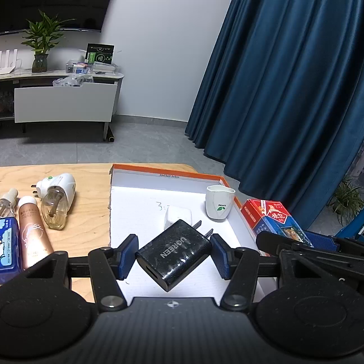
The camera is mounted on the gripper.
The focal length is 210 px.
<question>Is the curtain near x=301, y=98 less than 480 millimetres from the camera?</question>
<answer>no</answer>
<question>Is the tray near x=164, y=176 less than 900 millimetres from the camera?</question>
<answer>yes</answer>
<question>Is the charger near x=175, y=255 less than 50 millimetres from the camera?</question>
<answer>no</answer>
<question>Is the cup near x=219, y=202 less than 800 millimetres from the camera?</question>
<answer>yes</answer>
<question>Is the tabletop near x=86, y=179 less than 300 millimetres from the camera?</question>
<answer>no</answer>
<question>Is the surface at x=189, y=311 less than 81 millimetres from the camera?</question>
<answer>yes</answer>
